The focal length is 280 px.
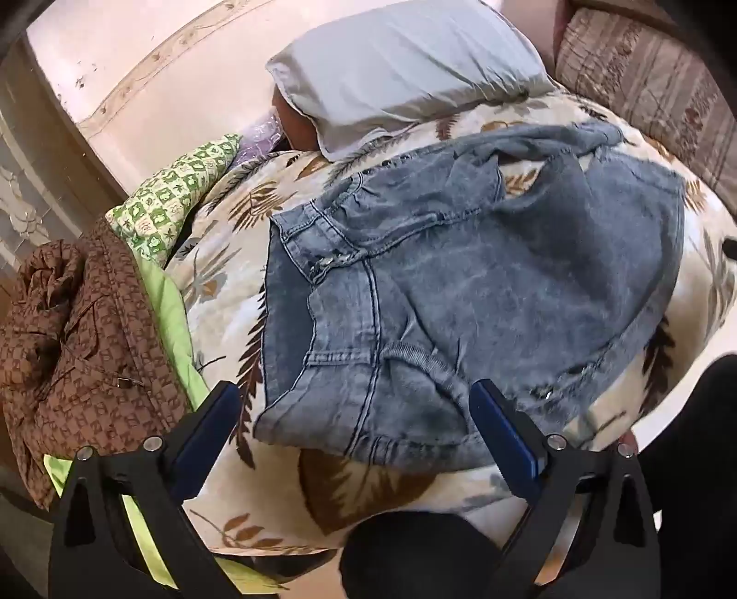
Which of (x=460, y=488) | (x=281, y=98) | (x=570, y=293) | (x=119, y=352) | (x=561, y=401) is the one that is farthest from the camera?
(x=281, y=98)

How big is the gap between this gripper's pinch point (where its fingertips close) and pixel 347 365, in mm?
73

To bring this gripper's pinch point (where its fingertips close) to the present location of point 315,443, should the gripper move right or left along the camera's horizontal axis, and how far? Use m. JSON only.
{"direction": "left", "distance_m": 0.024}

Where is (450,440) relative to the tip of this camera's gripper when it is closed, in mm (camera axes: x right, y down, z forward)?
(56, 46, 13)

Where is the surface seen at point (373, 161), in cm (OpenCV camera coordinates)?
(3.2, -24.2, 44.9)

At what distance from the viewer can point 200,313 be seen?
0.346m

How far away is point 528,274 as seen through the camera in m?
0.198

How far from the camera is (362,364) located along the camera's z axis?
7.78 inches

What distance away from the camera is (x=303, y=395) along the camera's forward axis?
7.56 inches

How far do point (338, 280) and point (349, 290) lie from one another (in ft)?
0.064

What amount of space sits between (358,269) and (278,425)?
159mm

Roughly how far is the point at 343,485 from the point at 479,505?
0.099 meters

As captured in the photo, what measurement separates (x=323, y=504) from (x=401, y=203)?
314 millimetres

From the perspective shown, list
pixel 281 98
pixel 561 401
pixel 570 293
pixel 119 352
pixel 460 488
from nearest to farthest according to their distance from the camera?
pixel 561 401
pixel 460 488
pixel 570 293
pixel 119 352
pixel 281 98

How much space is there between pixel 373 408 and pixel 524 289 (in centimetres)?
14.6

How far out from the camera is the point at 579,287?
0.568ft

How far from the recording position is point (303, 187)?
46.4 centimetres

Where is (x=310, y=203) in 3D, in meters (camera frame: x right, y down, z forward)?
(-0.064, -0.142, 0.390)

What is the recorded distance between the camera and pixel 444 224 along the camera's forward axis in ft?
0.885

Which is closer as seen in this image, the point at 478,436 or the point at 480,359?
the point at 478,436

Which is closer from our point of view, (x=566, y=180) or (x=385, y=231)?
(x=566, y=180)

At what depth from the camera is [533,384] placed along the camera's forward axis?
5.92 inches

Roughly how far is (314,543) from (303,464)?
2.75 inches

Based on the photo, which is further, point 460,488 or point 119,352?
point 119,352

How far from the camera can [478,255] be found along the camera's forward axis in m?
0.232

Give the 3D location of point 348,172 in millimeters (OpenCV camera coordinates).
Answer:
(-11, -225, 456)

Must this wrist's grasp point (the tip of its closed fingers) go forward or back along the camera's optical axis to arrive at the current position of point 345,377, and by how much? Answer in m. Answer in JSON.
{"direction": "forward", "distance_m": 0.064}
